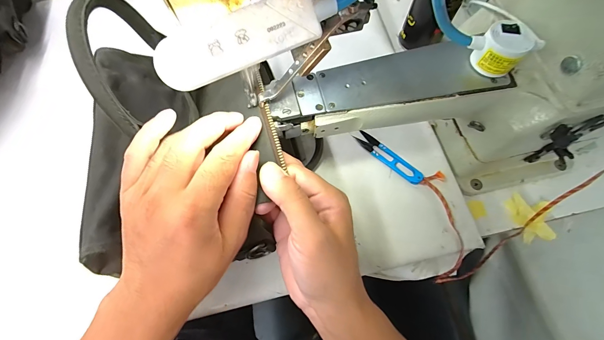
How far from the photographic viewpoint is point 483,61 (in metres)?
0.242

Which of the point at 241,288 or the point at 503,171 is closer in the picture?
the point at 241,288

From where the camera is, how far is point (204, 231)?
17.5cm

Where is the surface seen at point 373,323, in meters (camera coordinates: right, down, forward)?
(0.053, 0.115, 0.210)

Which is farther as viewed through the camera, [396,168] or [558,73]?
[396,168]

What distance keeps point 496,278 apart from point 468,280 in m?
0.087

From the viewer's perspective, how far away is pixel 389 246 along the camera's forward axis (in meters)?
0.326

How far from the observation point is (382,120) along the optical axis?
259 mm

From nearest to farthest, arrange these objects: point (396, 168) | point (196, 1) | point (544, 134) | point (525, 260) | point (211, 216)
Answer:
point (196, 1) → point (211, 216) → point (544, 134) → point (396, 168) → point (525, 260)

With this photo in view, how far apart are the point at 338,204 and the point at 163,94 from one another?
0.774 feet

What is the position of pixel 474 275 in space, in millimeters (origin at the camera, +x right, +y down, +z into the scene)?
(386, 235, 629)

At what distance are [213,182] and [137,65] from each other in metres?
0.231

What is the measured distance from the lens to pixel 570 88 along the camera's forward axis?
0.234m

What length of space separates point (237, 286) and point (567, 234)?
63.3 centimetres

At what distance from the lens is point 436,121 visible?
0.384 m

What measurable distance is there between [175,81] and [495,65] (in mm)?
252

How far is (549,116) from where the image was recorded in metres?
0.246

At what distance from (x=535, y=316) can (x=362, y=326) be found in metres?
0.499

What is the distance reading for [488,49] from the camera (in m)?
0.234

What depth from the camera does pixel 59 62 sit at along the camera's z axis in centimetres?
47.5

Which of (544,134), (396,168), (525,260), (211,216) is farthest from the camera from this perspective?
(525,260)

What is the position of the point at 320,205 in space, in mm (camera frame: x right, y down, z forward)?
(15, 28, 223)

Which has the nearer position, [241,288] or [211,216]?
[211,216]
